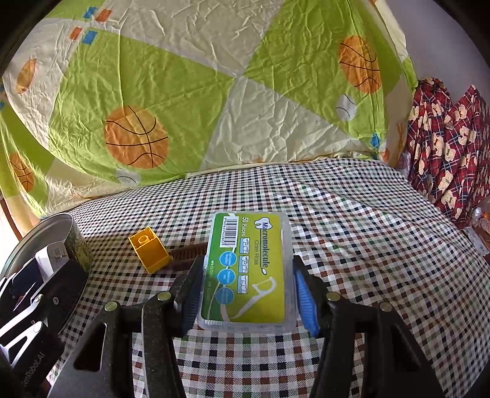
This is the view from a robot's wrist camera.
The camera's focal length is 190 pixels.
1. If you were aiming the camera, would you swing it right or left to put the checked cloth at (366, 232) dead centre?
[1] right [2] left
[1]
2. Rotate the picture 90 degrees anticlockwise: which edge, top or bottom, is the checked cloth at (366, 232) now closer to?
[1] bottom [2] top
[2]
